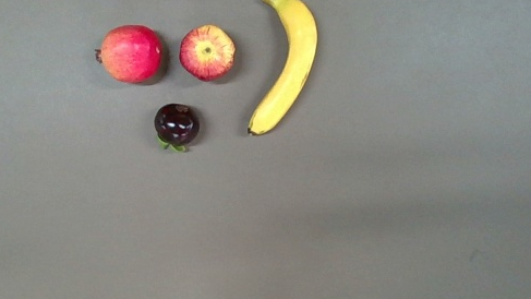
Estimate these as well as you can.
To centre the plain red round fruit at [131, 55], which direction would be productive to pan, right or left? Left
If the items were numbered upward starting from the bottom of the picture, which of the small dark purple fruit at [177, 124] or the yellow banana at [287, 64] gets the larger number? The yellow banana
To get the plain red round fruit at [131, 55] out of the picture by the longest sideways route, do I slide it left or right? Right
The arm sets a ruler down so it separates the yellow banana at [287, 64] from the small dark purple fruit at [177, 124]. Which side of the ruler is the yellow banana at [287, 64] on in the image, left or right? Right
